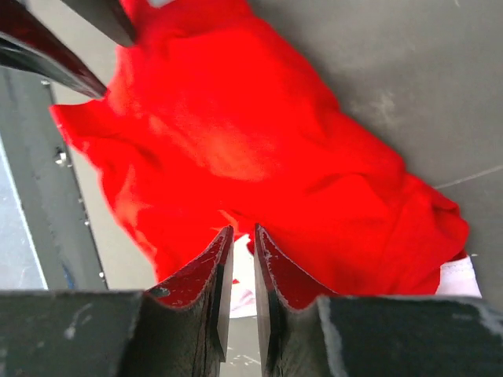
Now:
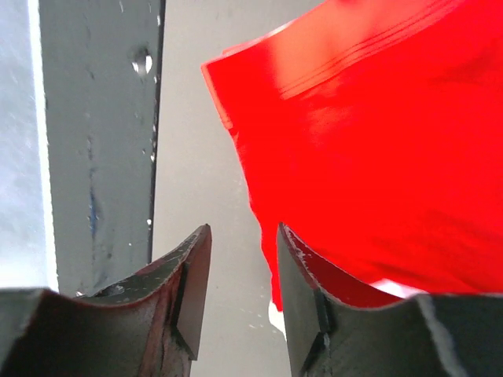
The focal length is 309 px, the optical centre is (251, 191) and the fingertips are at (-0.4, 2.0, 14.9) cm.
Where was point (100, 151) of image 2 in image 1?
[58, 231]
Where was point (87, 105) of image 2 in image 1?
[41, 200]
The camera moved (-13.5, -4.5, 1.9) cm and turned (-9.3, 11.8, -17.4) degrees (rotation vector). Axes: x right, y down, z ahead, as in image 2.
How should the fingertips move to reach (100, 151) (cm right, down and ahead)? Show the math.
Same point in image 1: (58, 231)
Lens distortion: small
With the camera's turn undone = (58, 231) rotated by (9.3, -11.8, 17.4) degrees = (-42, 102)
Disparity in x = -42 - 100 = -142 px
Pixels from centre = -42 - 251 = -293 px
Depth = (focal length · move right - pixels from centre · move ahead) / disparity = (309 · (-13.5) - (-293) · 1.9) / (-142) = (-4171.5 - (-556.7)) / (-142) = -3614.8 / (-142) = 25.5 cm
Right of the camera = (x - centre x) · depth / focal length = (100 - 251) · 25.5 / 309 = -12.5 cm
Down from the camera = (y - centre y) · depth / focal length = (151 - 191) · 25.5 / 309 = -3.3 cm
Offset = (right, down, depth) - fingertips = (-12.5, -3.3, 25.5) - (-0.4, 2.0, 14.9) = (-12.1, -5.3, 10.6) cm
Between the fingers? no
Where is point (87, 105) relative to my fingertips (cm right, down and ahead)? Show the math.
Same point in image 1: (41, 200)
Lens distortion: small
With the camera's turn undone = (41, 200) rotated by (9.3, -11.8, 17.4) degrees = (-59, 58)
Disparity in x = -59 - 87 = -146 px
Pixels from centre = -59 - 251 = -310 px
Depth = (focal length · move right - pixels from centre · move ahead) / disparity = (309 · (-13.5) - (-310) · 1.9) / (-146) = (-4171.5 - (-589)) / (-146) = -3582.5 / (-146) = 24.5 cm
Right of the camera = (x - centre x) · depth / focal length = (87 - 251) · 24.5 / 309 = -13.0 cm
Down from the camera = (y - centre y) · depth / focal length = (105 - 191) · 24.5 / 309 = -6.8 cm
Offset = (right, down, depth) - fingertips = (-13.0, -6.8, 24.5) - (-0.4, 2.0, 14.9) = (-12.6, -8.8, 9.6) cm
Between the fingers? no
